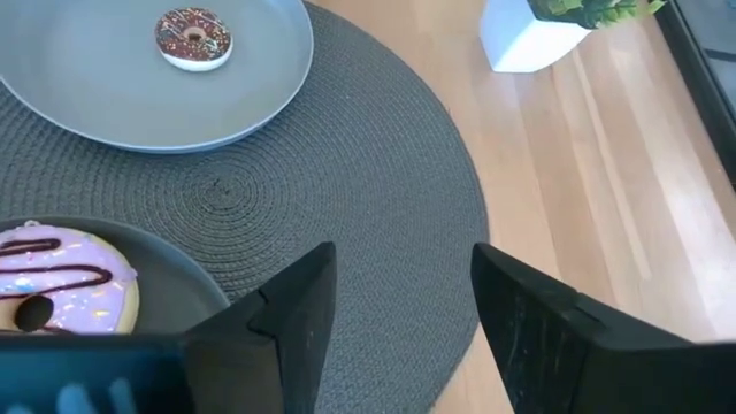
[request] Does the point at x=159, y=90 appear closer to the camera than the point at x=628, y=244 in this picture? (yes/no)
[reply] yes
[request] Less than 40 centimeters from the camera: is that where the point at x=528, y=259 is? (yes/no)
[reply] yes
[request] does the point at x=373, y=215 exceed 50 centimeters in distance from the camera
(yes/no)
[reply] no
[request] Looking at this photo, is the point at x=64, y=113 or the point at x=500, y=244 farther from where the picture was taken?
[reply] the point at x=500, y=244
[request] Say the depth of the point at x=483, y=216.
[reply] 28.4 centimeters
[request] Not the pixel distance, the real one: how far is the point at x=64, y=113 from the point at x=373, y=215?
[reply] 19.3 centimeters
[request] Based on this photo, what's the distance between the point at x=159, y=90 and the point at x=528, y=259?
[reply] 28.6 centimeters
